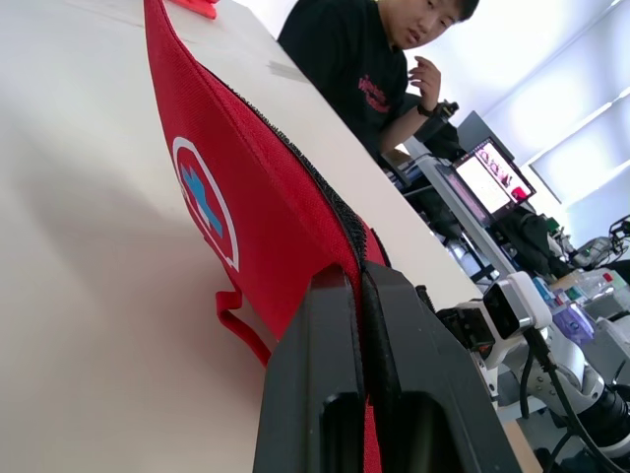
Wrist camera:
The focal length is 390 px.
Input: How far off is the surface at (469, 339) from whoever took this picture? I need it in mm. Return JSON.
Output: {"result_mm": 337}
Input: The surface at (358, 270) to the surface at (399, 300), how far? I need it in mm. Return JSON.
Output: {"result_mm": 18}
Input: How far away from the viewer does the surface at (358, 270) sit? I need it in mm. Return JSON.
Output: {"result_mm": 90}
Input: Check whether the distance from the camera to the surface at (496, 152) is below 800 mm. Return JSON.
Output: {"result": false}
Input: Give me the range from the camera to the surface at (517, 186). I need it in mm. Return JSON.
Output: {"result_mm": 1450}
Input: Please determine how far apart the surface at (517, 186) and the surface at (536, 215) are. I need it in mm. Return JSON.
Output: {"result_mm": 138}
